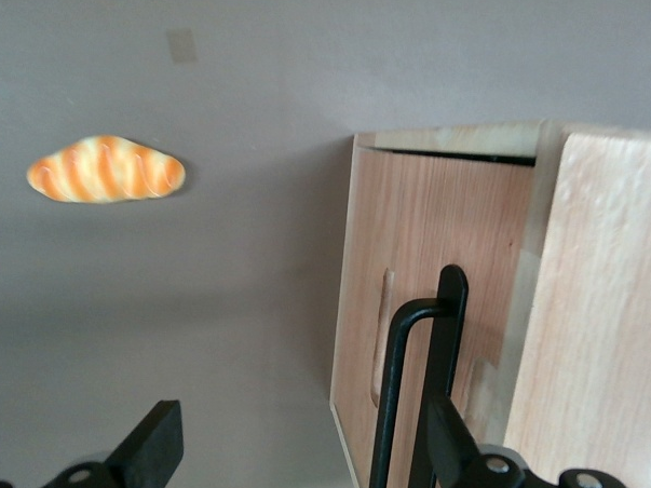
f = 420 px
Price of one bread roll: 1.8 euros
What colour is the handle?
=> The handle is black.
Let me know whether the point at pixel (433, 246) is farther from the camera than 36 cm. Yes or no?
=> no
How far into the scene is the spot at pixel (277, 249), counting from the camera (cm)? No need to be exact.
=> Depth: 48 cm.
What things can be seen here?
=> Bread-like item, wooden box, black handle, gripper parts
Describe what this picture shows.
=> A bread-like item with orange stripes lies on a grey surface beside a pale wooden box-like piece of furniture, with black gripper parts at the bottom edge.
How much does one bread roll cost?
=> 1.8 euros
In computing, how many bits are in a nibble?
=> Four bits
